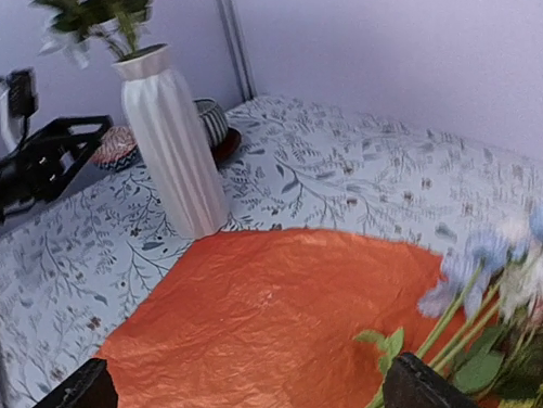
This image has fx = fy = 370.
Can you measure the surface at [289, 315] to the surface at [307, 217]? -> Straight line: 6.5 inches.
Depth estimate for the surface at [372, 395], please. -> 10.4 inches.
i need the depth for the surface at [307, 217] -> I'd say 18.3 inches.
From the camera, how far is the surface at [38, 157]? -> Around 12.7 inches.
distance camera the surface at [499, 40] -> Its depth is about 15.9 inches.
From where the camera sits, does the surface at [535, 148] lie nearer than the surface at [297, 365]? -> No
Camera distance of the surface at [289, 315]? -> That's 12.9 inches.
